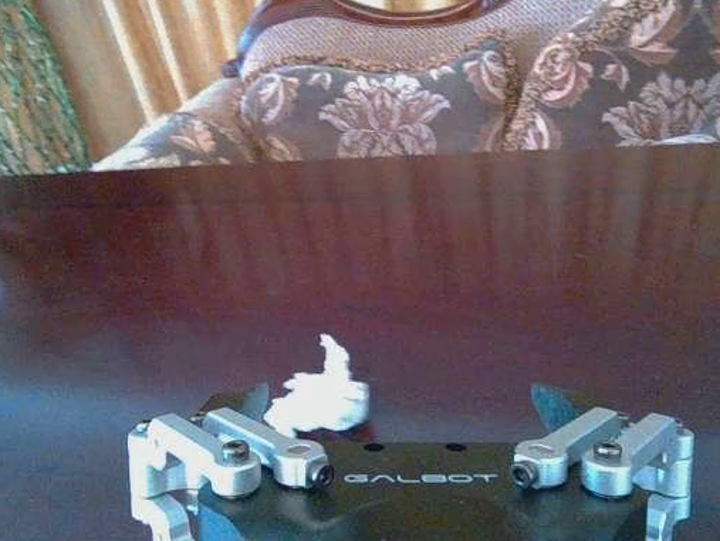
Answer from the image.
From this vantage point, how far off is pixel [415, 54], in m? About 1.444 m
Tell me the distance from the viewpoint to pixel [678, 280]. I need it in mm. About 273 mm
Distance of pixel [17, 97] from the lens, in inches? About 70.1 in
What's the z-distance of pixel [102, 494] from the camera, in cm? About 23.2 cm
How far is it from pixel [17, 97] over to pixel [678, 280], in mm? About 2035 mm
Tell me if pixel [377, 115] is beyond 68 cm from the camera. Yes
